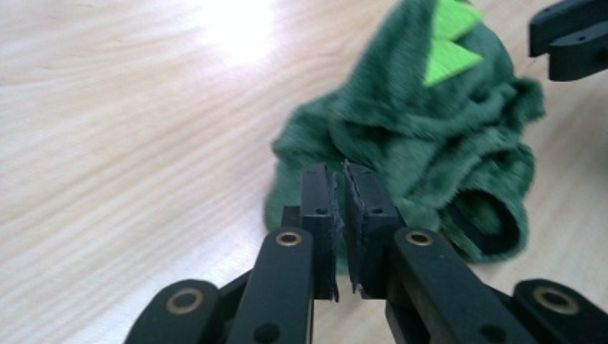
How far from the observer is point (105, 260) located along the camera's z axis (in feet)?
0.54

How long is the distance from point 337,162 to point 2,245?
179 millimetres

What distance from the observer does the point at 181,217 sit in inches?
7.05

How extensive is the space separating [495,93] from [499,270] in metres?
0.10

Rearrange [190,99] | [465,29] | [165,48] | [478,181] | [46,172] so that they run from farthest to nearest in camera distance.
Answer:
1. [165,48]
2. [190,99]
3. [46,172]
4. [478,181]
5. [465,29]

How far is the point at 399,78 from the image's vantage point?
14.4 cm

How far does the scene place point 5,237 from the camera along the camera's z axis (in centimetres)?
16.3

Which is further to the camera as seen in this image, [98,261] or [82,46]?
[82,46]

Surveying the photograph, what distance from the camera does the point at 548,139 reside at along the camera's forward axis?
9.52 inches

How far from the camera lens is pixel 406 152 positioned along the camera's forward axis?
0.15 metres

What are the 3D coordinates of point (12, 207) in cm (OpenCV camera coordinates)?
(-16.1, 1.9, 17.1)

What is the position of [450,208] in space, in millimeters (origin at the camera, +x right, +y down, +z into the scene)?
(82, 20, 174)

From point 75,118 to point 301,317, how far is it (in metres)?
0.22

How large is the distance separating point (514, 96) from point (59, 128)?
27.5 cm

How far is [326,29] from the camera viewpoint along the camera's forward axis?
0.28 m

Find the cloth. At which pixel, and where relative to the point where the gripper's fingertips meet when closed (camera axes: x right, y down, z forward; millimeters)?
(432, 136), offset (53, -25, 39)

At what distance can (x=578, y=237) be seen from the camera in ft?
0.66

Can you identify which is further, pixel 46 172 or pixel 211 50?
pixel 211 50
